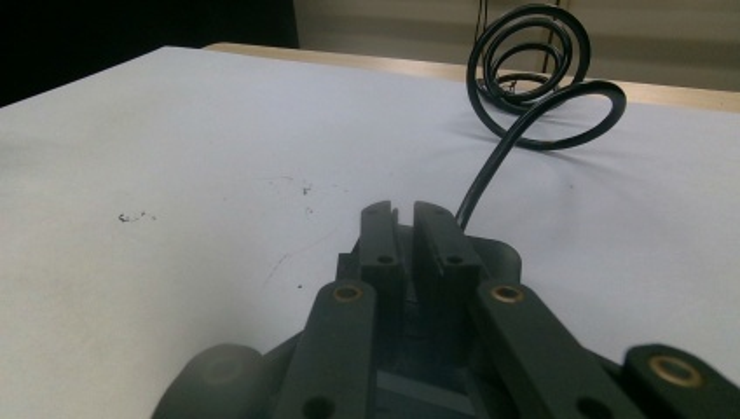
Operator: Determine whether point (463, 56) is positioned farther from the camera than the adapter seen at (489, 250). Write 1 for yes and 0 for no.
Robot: 1
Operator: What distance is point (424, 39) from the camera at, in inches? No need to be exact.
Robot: 56 in
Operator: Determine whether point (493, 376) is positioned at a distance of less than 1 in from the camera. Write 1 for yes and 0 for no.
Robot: 0
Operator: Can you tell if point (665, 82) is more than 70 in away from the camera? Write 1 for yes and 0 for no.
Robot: 0
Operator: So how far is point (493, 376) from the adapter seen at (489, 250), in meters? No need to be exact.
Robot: 0.05 m
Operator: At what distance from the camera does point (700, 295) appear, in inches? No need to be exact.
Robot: 7 in
